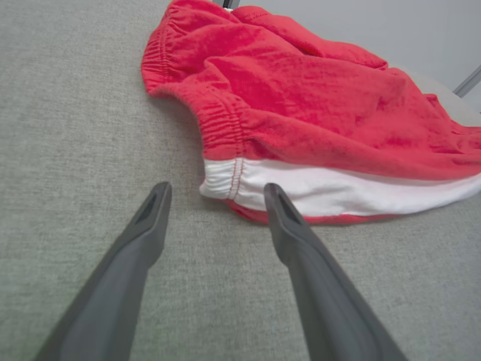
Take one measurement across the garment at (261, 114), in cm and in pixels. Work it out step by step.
True size ≈ 26.3 cm
Edges: (141, 65), (462, 198)
Size in the image = √((462 − 141)² + (198 − 65)²) = 347 px
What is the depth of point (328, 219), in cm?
14.2
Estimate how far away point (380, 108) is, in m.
0.189
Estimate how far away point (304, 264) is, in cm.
6.8
